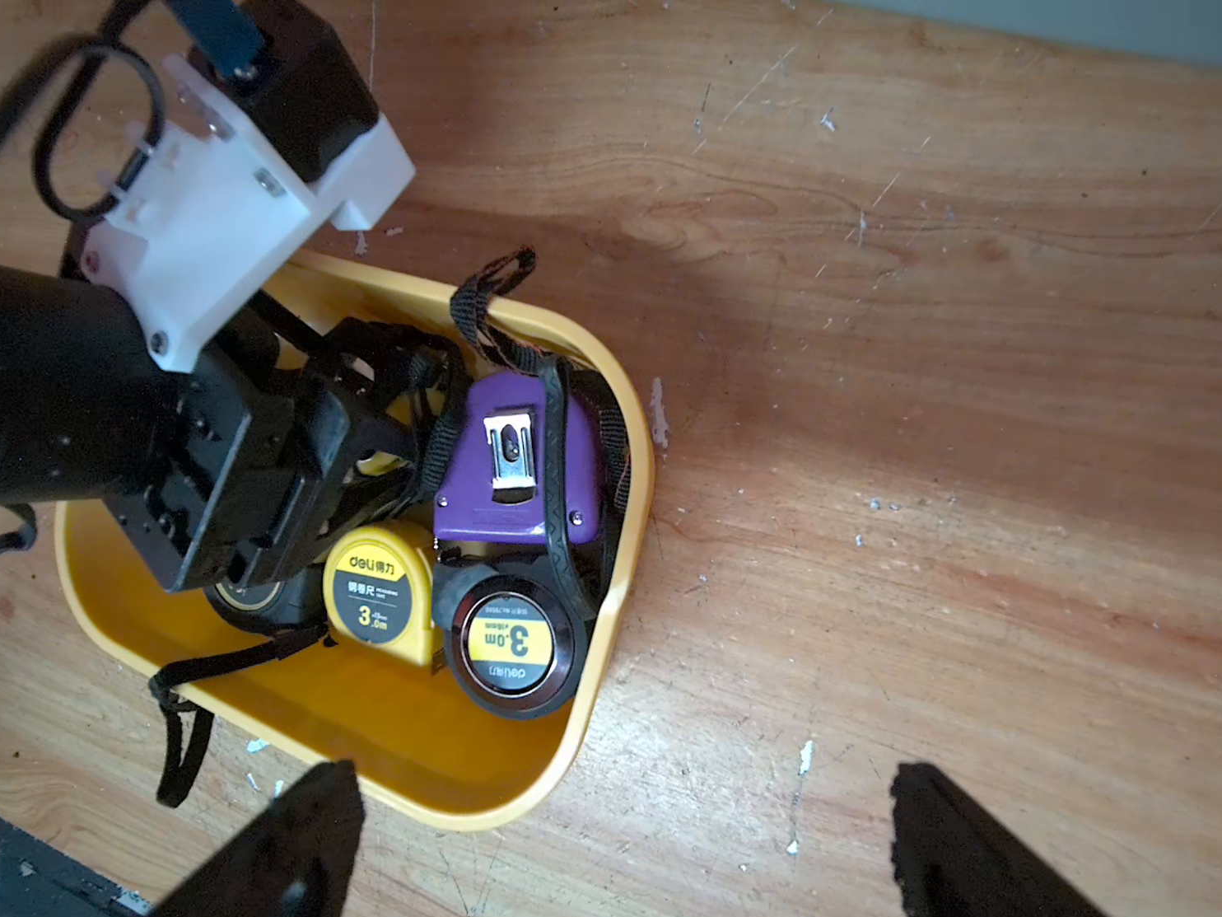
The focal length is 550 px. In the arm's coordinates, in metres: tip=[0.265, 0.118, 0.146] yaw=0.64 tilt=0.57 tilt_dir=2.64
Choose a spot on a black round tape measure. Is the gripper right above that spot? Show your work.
Black round tape measure: at (510, 644)
Going straight down, the gripper lands at: (722, 632)
Gap right in the picture ≈ -0.070 m
Gap up in the picture ≈ 0.002 m
Picture right, in the arm's axes = (cos(yaw), sin(yaw)) = (cos(0.64), sin(0.64)) = (0.802, 0.597)
Picture up, in the arm's axes = (-sin(yaw), cos(yaw)) = (-0.597, 0.802)
Move = gap right × picture right + gap up × picture up = -0.070 × (0.802, 0.597) + 0.002 × (-0.597, 0.802) = (-0.057, -0.040) m
Goal = tip + move = (0.265, 0.118) + (-0.057, -0.040) = (0.208, 0.078) m
Length of the move = √((-0.057)² + (-0.040)²) = 0.070 m
Lined up (within 0.02 m)? 0.070 ≥ 0.02, so no
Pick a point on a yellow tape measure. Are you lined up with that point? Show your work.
Yellow tape measure: at (376, 593)
Going straight down, the gripper lands at: (722, 632)
Gap right in the picture ≈ -0.137 m
Gap up in the picture ≈ 0.014 m
Picture right, in the arm's axes = (cos(yaw), sin(yaw)) = (cos(0.64), sin(0.64)) = (0.802, 0.597)
Picture up, in the arm's axes = (-sin(yaw), cos(yaw)) = (-0.597, 0.802)
Move = gap right × picture right + gap up × picture up = -0.137 × (0.802, 0.597) + 0.014 × (-0.597, 0.802) = (-0.118, -0.071) m
Goal = tip + move = (0.265, 0.118) + (-0.118, -0.071) = (0.147, 0.047) m
Length of the move = √((-0.118)² + (-0.071)²) = 0.138 m
Lined up (within 0.02 m)? 0.138 ≥ 0.02, so no
